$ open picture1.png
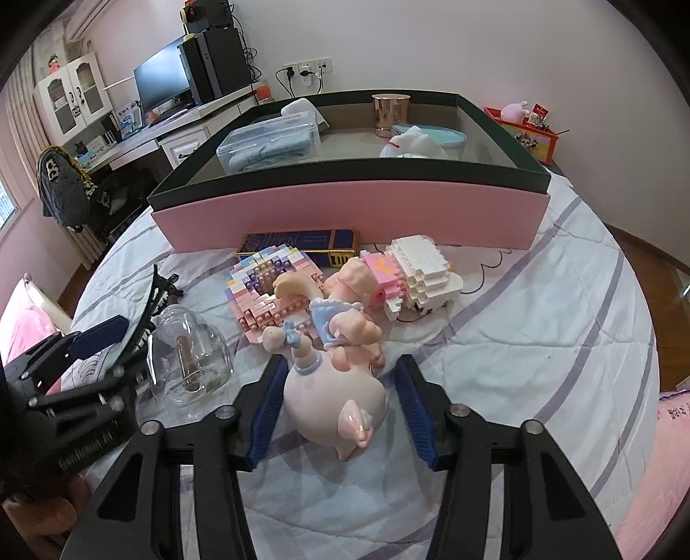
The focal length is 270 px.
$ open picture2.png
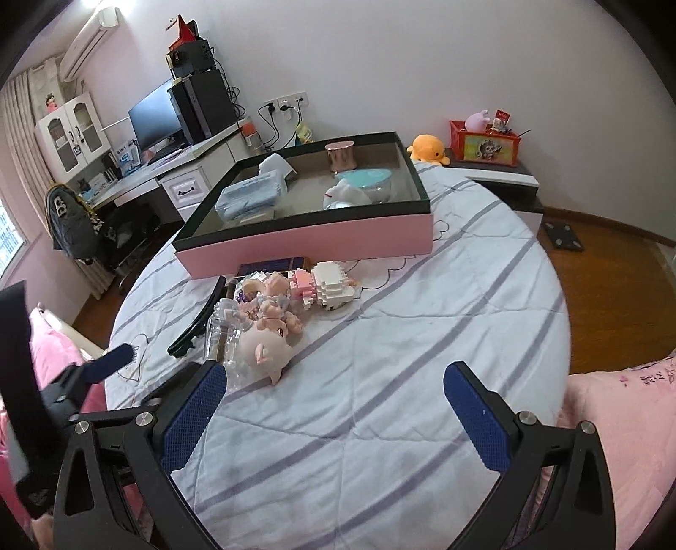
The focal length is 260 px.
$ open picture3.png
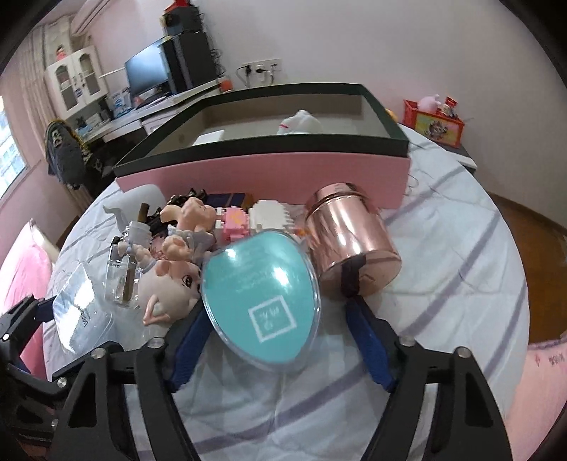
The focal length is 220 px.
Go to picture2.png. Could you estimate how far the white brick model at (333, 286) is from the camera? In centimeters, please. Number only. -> 21.1
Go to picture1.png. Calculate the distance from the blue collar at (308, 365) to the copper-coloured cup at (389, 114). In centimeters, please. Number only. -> 28.7
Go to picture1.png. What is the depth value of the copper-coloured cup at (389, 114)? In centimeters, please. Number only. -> 24.8
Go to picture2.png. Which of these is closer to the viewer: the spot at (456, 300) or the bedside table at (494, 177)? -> spot at (456, 300)
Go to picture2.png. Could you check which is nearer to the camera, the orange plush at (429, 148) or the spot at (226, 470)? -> spot at (226, 470)
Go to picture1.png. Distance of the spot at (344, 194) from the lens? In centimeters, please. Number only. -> 14.3
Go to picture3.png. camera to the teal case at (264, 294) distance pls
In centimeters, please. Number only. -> 9.1
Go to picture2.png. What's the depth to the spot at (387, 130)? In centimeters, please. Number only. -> 116.9
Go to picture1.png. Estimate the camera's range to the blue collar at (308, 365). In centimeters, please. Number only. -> 9.0
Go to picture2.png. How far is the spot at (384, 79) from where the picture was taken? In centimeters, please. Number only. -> 95.3
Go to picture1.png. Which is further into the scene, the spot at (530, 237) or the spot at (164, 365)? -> spot at (530, 237)
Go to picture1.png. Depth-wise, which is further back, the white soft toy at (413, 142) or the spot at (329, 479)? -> white soft toy at (413, 142)
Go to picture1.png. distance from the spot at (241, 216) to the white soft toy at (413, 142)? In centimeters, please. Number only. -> 12.7
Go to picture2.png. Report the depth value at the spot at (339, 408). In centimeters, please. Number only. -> 16.3
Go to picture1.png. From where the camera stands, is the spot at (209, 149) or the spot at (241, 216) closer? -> spot at (241, 216)
